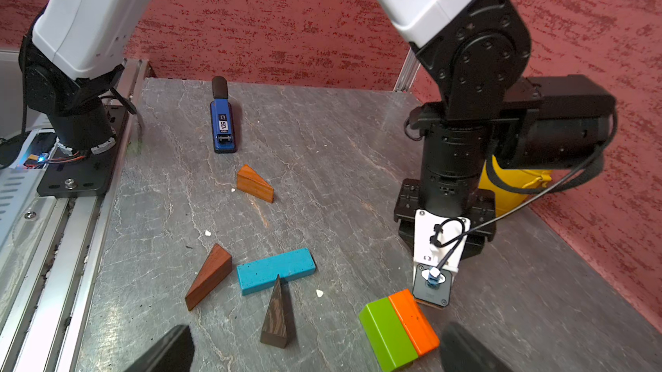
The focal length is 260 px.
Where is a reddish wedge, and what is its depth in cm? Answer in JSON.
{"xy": [208, 278], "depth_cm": 27.4}
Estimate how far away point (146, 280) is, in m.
0.287
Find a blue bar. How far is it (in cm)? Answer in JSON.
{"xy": [274, 269], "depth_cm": 30.9}
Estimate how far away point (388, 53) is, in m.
0.786
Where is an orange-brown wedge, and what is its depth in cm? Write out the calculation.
Location: (254, 185)
Edge pixels: (237, 172), (271, 203)
Size in pixels = √((271 − 237)² + (203 − 172)²) = 46 px
Actual size ≈ 6.4 cm
Depth = focal length × actual size / size in pixels = 260 × 6.4 / 46 = 36.2 cm
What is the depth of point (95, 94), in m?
0.324
